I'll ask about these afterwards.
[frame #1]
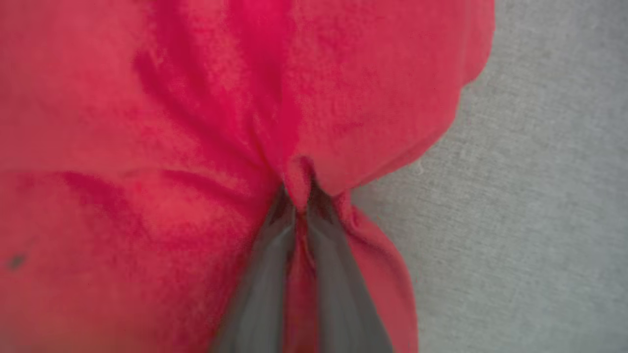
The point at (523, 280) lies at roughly 107 mm from the camera.
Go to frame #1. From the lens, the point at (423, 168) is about 102 mm away.
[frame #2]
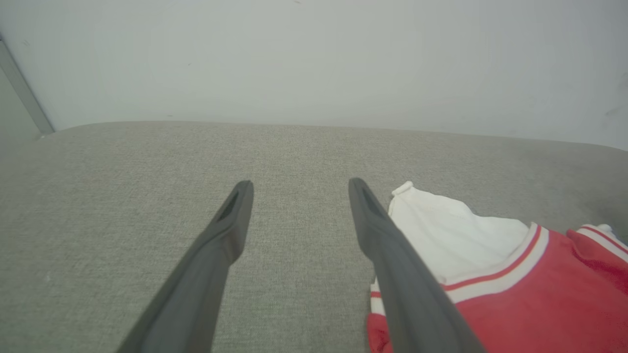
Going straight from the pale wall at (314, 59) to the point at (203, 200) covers 363 mm.
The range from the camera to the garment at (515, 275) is 179 mm.
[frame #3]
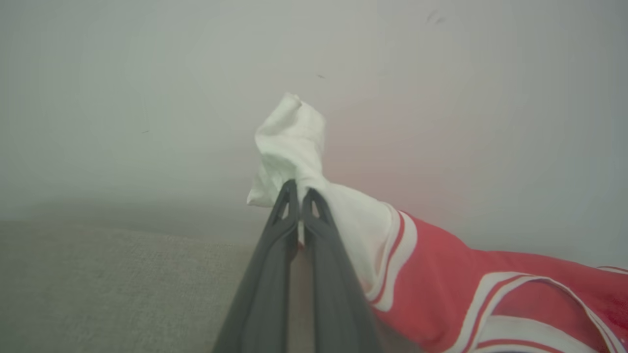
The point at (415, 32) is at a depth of 268 mm.
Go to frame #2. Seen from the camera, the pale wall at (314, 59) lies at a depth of 467 mm.
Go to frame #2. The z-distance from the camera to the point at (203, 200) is 220 mm.
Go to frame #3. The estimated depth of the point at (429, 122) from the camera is 323 mm.
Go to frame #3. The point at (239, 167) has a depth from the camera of 349 mm.
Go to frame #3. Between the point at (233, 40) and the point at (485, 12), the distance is 286 mm.
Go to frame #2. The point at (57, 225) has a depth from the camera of 188 mm.
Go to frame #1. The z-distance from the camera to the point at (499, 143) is 101 mm.
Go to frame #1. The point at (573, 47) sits 96 mm from the camera.
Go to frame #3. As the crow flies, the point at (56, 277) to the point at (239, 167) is 215 mm.
